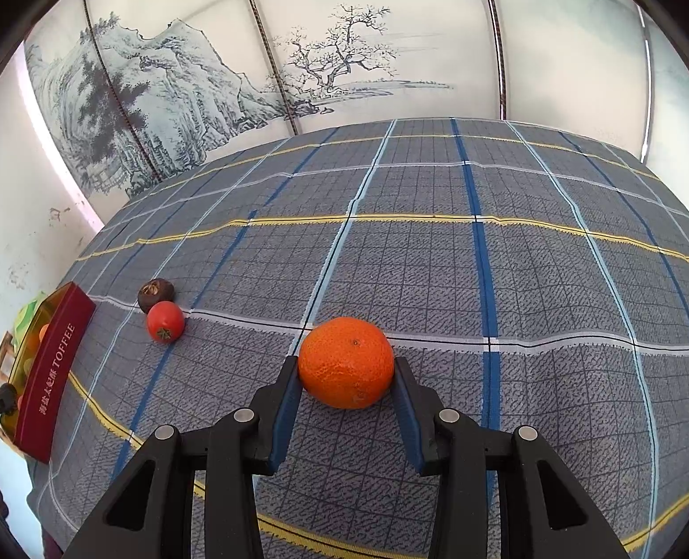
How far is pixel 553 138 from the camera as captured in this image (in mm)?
299

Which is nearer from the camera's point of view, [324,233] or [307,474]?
[307,474]

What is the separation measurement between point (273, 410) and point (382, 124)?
47.6cm

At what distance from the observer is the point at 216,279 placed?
21.3cm

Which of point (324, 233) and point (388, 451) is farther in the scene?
point (324, 233)

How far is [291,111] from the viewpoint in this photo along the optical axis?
0.564m

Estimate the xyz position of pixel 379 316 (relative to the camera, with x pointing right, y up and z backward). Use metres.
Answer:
(0.020, -0.021, -0.152)

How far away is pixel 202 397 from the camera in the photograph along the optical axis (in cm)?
13.7

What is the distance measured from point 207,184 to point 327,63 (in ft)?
1.214

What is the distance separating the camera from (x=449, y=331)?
0.442ft

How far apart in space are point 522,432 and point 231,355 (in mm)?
157

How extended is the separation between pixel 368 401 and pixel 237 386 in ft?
0.263

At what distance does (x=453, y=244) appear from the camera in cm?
17.9

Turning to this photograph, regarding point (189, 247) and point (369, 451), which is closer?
point (369, 451)

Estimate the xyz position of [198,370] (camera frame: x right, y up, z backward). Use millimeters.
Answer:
(-94, -58, -152)

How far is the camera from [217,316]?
0.593ft

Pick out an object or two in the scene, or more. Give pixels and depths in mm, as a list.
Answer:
- plaid tabletop (432, 258): 174 mm
- dimpled tangerine (346, 369): 98 mm

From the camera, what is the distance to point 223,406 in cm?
13.1
